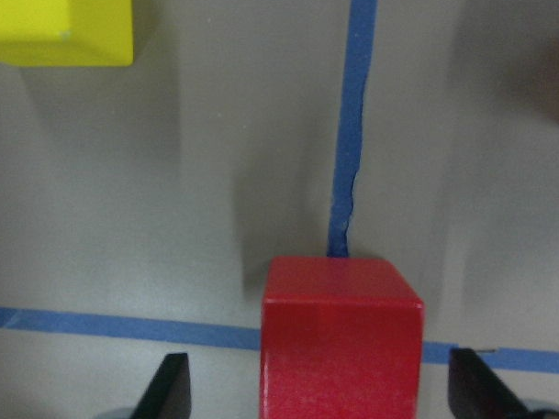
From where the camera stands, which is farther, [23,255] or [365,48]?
[23,255]

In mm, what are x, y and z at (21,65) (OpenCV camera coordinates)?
(-99, -56, 165)

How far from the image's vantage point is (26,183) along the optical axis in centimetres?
17.9

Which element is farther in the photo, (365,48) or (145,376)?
(145,376)

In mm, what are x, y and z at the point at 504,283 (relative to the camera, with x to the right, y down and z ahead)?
(93, 31, 175)

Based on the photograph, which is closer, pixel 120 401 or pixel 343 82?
pixel 343 82

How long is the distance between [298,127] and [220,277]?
7.0 centimetres

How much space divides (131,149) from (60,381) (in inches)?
4.37

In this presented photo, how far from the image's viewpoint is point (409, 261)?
17.6 centimetres

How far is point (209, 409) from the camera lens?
19.2 centimetres

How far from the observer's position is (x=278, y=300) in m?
0.131

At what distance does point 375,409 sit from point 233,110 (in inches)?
4.65

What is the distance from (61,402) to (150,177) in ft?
0.371

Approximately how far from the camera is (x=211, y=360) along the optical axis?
18.8 cm

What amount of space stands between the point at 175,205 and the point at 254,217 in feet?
0.108

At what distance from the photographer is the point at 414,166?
0.169 metres

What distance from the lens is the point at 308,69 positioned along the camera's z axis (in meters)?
0.165

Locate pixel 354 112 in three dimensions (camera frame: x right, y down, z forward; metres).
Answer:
(0.030, -0.038, 0.167)

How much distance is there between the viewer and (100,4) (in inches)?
5.32

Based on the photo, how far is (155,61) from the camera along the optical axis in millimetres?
167

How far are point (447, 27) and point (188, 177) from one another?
0.380 ft
